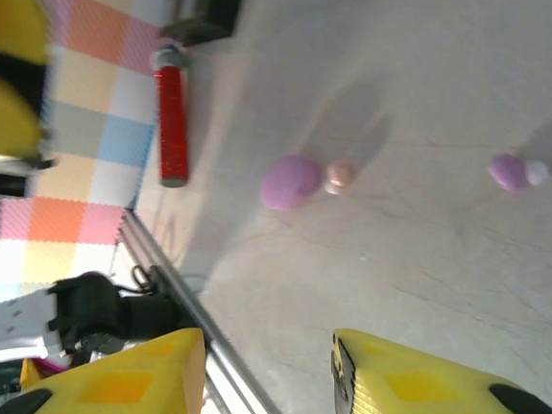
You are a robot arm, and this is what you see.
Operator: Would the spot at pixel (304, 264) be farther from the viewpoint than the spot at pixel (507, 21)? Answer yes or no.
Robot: yes
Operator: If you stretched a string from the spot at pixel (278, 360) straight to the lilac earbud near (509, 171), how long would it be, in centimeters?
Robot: 24.5 cm
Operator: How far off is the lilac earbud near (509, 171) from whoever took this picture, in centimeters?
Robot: 20.5 cm
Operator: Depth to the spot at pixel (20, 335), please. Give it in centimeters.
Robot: 37.7 cm
